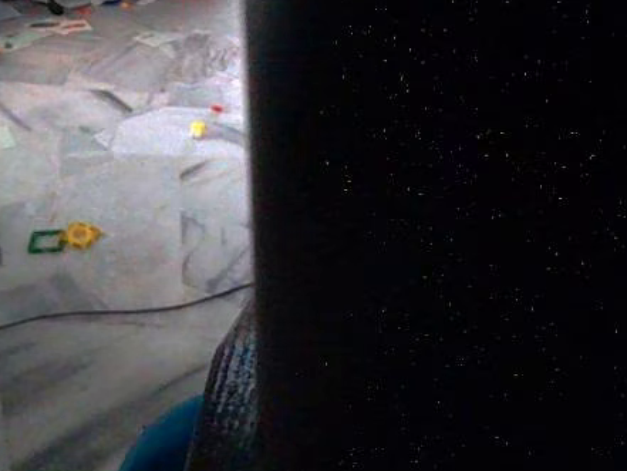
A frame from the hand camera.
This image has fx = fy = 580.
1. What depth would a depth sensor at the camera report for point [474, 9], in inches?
1.8 inches
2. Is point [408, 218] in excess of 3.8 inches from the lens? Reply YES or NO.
NO
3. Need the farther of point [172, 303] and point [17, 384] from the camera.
point [172, 303]
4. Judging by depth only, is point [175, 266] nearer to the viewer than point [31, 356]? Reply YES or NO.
NO
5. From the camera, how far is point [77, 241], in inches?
51.3 inches
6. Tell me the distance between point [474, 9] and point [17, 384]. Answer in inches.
44.4 inches
